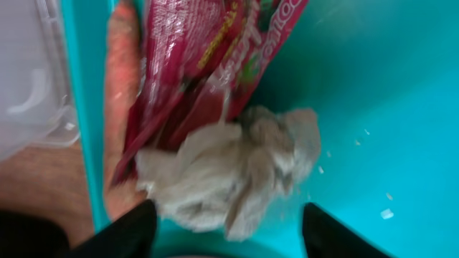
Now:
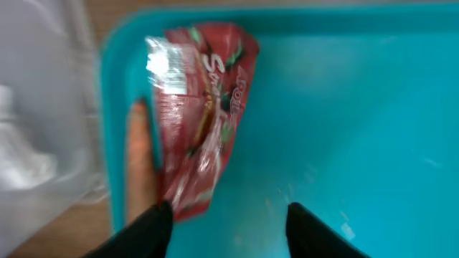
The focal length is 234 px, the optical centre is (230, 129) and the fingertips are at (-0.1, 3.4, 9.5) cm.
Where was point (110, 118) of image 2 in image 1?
[78, 26]
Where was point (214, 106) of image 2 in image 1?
[242, 20]
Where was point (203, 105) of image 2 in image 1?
[221, 17]
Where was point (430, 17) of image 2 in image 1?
out of view
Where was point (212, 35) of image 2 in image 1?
out of view
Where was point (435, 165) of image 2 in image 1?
out of view
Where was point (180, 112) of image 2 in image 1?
[180, 22]
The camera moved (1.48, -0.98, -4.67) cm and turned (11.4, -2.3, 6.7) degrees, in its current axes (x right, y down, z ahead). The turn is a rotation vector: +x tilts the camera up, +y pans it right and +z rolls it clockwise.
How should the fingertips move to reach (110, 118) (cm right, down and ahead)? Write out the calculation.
In image 1: (78, 26)
Lens distortion: small
Without the rotation = (78, 26) rotated by (-11.4, 2.3, -6.7) degrees = (92, 95)
Shift in y = 95 - 118 = -23 px
Pixels from centre = 95 - 129 = -34 px
Depth = (focal length × move down - pixels from centre × move ahead) / shift = (234 × (-0.98) - (-34) × (-4.67)) / (-23) = (-229.32 - 158.78) / (-23) = -388.1 / (-23) = 16.9 cm
Right of the camera = (x - centre x) × depth / focal length = (110 - 230) × 16.9 / 234 = -8.7 cm
Down from the camera = (y - centre y) × depth / focal length = (118 - 129) × 16.9 / 234 = -0.8 cm
From the fingertips = (right, down, depth) - fingertips = (-8.7, -0.8, 16.9) - (-0.1, 3.4, 9.5) = (-8.6, -4.2, 7.4) cm
Would the fingertips close on that exact spot? no
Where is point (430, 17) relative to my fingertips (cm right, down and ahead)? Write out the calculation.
In image 1: out of view, so can't triangulate
Depth ≈ 12.8 cm
Right of the camera ≈ 11.1 cm
Down from the camera ≈ -6.2 cm
From the fingertips = (right, down, depth) - fingertips = (11.1, -6.2, 12.8) - (-0.1, 3.4, 9.5) = (11.2, -9.6, 3.3) cm
Would the fingertips close on that exact spot? no
